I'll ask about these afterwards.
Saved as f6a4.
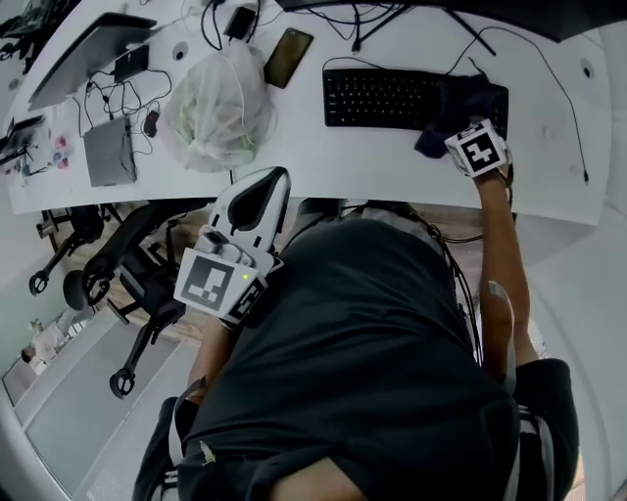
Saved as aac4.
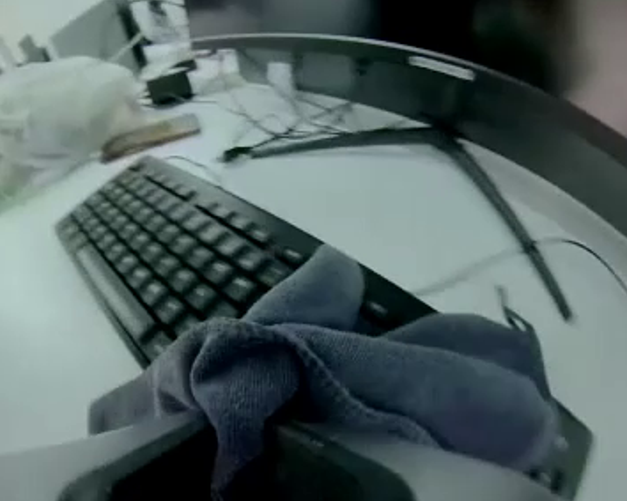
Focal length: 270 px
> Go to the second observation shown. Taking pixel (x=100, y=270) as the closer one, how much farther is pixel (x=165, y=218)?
roughly 32 mm
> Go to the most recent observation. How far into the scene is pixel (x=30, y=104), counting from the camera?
roughly 214 mm
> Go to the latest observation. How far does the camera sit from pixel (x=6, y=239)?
roughly 192 mm
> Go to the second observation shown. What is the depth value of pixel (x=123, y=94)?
roughly 318 mm
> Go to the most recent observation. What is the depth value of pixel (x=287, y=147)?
roughly 296 mm
